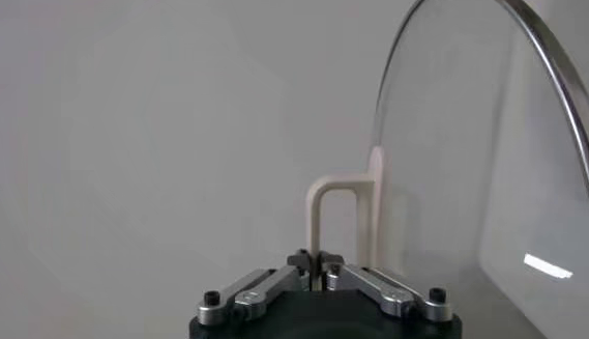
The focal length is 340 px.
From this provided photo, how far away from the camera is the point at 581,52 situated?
1.235ft

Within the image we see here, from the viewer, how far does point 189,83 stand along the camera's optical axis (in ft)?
1.753

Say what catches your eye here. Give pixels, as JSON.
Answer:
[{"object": "glass disc", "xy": [501, 180]}]

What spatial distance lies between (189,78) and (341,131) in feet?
0.830

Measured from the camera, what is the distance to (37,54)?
517 millimetres

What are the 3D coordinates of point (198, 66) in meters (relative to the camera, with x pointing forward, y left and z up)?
(0.529, 0.148, 0.158)

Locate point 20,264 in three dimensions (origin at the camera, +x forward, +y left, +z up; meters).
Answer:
(0.579, 0.473, -0.164)

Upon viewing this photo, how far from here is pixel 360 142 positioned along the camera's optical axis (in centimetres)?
56.3

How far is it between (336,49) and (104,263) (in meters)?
0.540

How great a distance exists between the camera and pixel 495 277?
0.529 m

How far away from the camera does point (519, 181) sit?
479mm

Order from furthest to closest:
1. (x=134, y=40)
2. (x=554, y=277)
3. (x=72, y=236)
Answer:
(x=72, y=236)
(x=134, y=40)
(x=554, y=277)

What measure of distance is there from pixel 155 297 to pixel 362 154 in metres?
0.451

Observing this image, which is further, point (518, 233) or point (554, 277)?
point (518, 233)

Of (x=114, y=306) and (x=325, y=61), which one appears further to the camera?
(x=114, y=306)

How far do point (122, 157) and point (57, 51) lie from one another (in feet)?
0.594

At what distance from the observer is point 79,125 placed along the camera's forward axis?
21.27 inches

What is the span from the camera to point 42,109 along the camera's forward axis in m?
0.532
